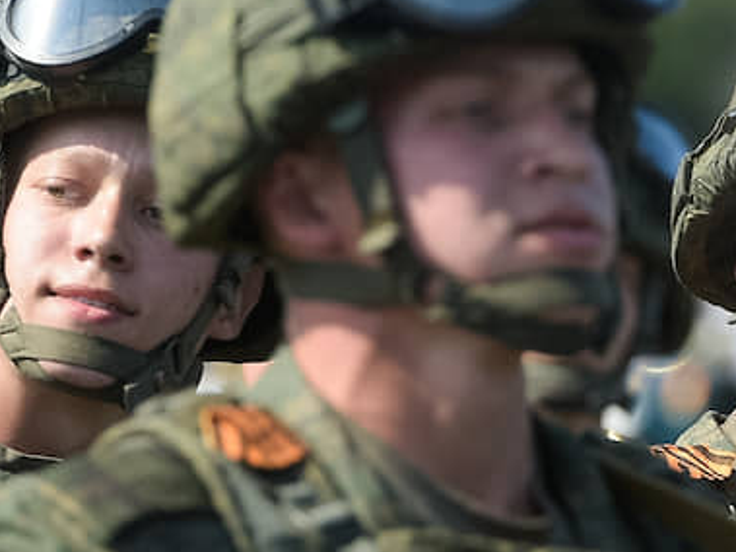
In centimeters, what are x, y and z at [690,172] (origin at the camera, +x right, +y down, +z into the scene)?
(71, -23, 1319)

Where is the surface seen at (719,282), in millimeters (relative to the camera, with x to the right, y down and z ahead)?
(783, 15, 13401)

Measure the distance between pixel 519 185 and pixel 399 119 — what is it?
22 centimetres

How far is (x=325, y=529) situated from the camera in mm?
7762

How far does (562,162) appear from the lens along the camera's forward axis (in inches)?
311

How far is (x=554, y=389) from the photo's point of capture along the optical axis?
69.1 ft

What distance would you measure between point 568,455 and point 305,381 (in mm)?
497

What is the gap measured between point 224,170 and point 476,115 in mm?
374

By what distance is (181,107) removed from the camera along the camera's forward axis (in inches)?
324

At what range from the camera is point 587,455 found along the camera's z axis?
863cm

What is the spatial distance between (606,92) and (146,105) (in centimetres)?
402

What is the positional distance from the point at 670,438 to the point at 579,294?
22552 millimetres

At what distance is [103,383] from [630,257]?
33.2 feet

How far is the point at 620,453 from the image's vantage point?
8688mm

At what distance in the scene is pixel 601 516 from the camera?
846cm

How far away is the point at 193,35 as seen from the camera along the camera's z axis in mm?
8268

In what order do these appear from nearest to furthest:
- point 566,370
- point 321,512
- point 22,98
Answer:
point 321,512 → point 22,98 → point 566,370

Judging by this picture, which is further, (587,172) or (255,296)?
(255,296)

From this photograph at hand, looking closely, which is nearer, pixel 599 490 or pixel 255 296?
pixel 599 490

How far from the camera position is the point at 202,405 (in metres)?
8.18

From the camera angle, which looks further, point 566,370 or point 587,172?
point 566,370

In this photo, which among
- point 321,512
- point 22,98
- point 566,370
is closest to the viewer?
point 321,512

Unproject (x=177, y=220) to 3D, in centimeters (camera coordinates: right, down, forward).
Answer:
(-26, -8, 838)
